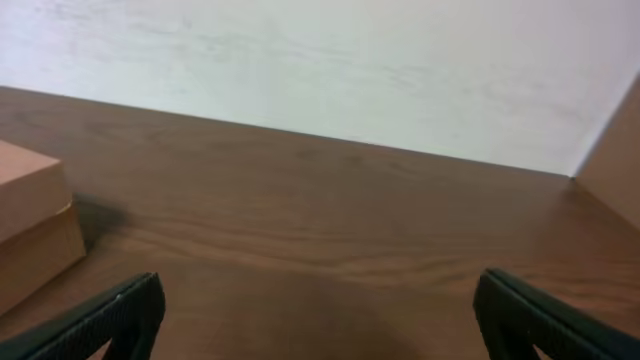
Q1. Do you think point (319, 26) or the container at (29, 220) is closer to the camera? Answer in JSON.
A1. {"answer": "container at (29, 220)"}

